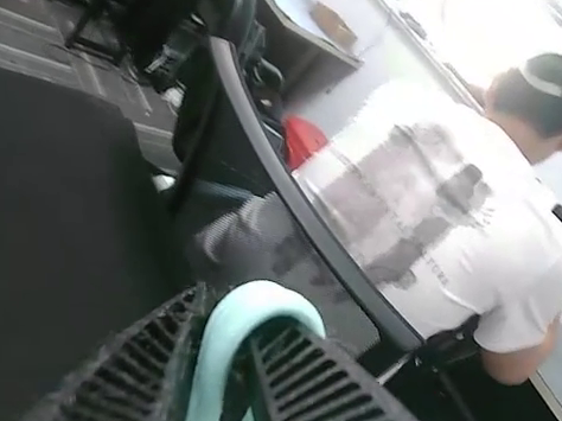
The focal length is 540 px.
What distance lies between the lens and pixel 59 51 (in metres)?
1.96

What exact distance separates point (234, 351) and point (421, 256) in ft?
2.15

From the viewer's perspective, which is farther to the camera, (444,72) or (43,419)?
(444,72)

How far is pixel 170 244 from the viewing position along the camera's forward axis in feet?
2.21

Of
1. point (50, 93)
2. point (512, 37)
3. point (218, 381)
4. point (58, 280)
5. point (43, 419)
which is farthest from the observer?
point (512, 37)

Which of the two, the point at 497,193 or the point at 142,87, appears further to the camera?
the point at 142,87

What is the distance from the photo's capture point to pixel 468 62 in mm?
2169

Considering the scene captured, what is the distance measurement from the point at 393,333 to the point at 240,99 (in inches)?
12.02

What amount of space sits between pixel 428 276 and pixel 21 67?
1571mm

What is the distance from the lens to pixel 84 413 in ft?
0.28

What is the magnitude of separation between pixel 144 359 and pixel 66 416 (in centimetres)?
1.8

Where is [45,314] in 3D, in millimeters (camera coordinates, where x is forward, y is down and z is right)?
(484, 95, -214)

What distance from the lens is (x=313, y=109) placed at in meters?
2.54

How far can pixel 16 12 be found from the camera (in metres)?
1.93

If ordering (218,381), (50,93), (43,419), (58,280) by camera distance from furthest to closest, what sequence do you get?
(50,93) > (58,280) > (218,381) > (43,419)

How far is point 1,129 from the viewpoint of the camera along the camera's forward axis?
0.60 m

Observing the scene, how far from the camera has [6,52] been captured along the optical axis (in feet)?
5.71

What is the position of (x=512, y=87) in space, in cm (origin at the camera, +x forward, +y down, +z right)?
(85.5, -19.2, 36.0)

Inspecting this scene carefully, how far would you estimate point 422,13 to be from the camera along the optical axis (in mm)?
2269

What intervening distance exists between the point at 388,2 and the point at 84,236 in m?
2.11

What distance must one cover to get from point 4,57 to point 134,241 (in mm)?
1417

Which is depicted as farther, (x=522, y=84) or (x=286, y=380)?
(x=522, y=84)

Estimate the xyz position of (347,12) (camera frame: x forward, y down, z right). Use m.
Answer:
(2.442, -0.894, 0.301)
